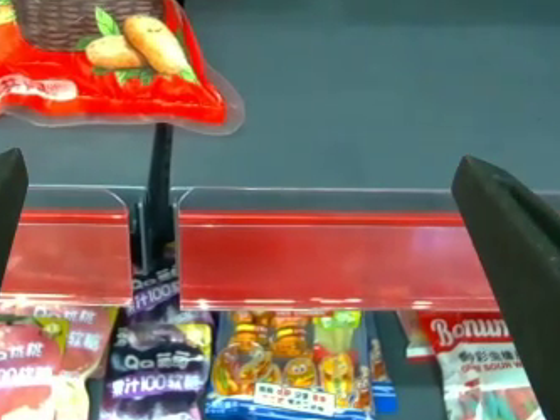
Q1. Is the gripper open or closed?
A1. The gripper is open.

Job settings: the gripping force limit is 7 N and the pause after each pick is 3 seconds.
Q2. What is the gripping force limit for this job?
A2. The gripping force limit is 7 N.

Q3. How far is the red price rail at column 340, row 247 from where the picture was taken, in m?
A3. 0.222 meters

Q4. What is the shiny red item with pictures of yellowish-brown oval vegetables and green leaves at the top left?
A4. A packaged food bag

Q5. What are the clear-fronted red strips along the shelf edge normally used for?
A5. Holding price labels

Q6. How far into the scene is the point at column 4, row 358, counting from the camera, in m?
A6. 0.581 meters

Q7. Please determine whether the potato-slice bag at column 29, row 0 is closer to the camera than the point at column 434, row 148.
A7. Yes

